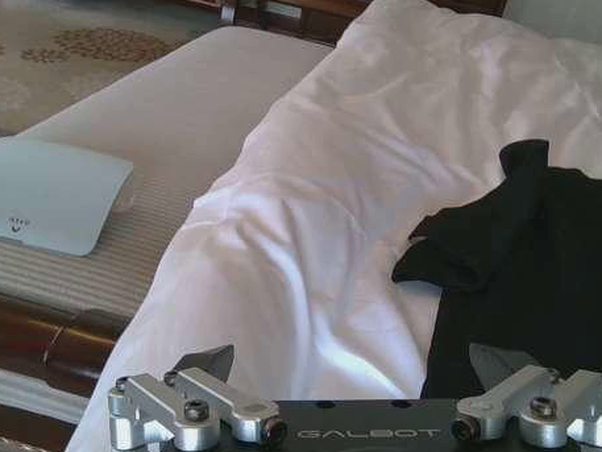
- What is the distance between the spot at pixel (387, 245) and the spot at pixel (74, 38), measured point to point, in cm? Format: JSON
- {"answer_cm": 277.7}
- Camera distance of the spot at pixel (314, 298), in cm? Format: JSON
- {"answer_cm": 38.3}
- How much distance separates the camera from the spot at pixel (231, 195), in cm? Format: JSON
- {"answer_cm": 44.5}
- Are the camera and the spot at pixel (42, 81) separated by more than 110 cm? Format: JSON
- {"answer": true}
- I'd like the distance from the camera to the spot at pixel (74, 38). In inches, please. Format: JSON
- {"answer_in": 107.9}
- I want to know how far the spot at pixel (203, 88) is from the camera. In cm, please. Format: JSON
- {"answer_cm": 116.2}
